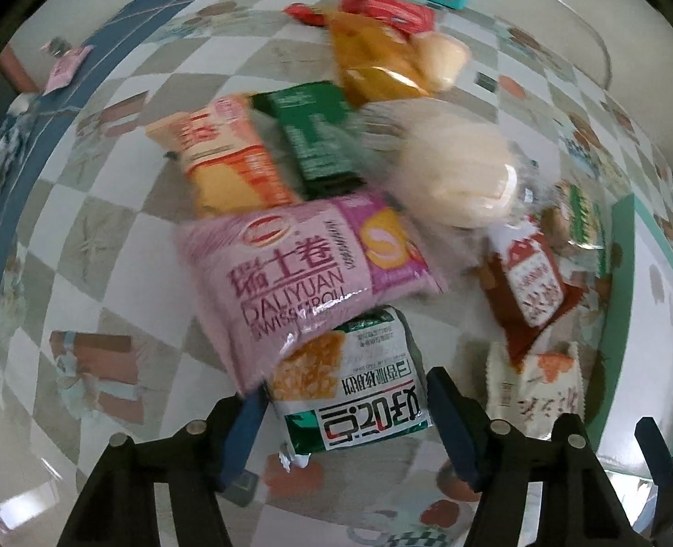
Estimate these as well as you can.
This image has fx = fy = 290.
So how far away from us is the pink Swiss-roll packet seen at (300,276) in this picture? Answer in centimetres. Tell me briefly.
9.1 cm from the camera.
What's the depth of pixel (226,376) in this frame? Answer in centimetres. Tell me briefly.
Roughly 12.3 cm from the viewpoint.
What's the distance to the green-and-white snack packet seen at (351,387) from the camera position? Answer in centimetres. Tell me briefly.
About 9.9 cm.
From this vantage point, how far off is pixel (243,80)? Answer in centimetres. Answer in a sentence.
I'd estimate 16.4 cm.
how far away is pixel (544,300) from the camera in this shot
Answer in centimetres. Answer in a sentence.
That's 11.4 cm.
